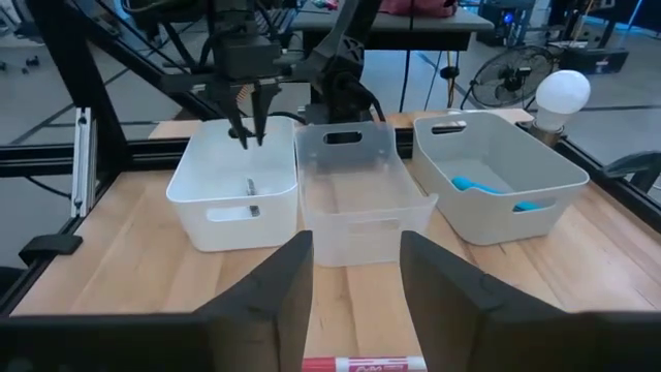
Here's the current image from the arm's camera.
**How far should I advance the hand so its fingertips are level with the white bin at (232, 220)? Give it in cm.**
22.4 centimeters

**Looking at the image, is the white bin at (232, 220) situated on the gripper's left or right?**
left

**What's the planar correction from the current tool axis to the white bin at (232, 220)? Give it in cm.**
left by 11.1 centimeters, then down by 10.1 centimeters

